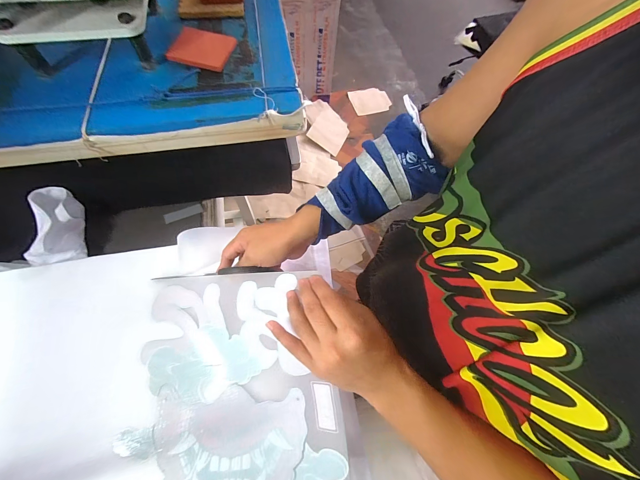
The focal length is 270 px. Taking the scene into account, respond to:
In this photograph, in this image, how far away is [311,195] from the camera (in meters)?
1.558

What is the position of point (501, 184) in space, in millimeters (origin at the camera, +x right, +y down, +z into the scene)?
(128, -39, 191)

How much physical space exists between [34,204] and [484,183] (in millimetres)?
662

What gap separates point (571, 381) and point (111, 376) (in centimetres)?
49.6

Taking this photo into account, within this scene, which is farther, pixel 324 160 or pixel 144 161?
pixel 324 160

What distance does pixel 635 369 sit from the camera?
133mm

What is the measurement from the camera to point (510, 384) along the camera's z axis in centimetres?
19.3

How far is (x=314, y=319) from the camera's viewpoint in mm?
270

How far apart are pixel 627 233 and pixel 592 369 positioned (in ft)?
0.248

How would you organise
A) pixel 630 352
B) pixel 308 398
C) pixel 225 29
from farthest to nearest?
pixel 225 29 > pixel 308 398 > pixel 630 352

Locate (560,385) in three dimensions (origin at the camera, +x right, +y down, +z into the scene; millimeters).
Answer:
(145, 88, 164)

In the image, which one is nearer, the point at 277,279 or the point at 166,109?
the point at 277,279

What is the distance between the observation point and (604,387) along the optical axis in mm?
144

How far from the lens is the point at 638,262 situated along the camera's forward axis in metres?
0.131

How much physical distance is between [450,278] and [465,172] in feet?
0.333

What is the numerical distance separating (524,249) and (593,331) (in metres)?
0.058

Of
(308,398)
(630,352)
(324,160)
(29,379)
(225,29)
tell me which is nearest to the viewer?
(630,352)

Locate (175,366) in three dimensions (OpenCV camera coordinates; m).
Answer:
(-0.199, 0.175, 0.375)

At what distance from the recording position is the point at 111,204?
0.535 m

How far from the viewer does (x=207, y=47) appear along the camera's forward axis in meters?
0.447

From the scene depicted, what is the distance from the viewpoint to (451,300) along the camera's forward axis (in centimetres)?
26.0

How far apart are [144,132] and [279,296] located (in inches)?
12.17

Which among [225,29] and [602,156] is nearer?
[602,156]
